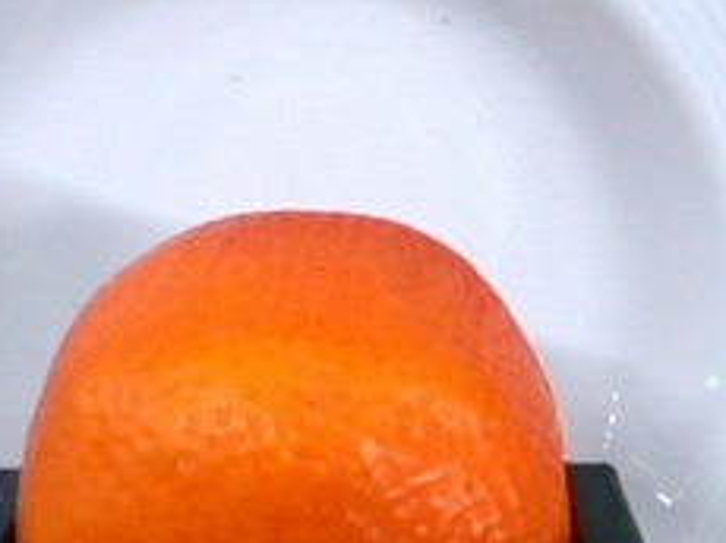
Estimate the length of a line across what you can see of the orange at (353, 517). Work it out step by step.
Real size ≈ 5.8 cm
Edge pixels: (20, 517), (566, 517)
Apparent size = 566 - 20 = 546 px
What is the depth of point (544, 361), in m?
0.23
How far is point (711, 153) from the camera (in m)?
0.21
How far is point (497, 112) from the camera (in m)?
0.23
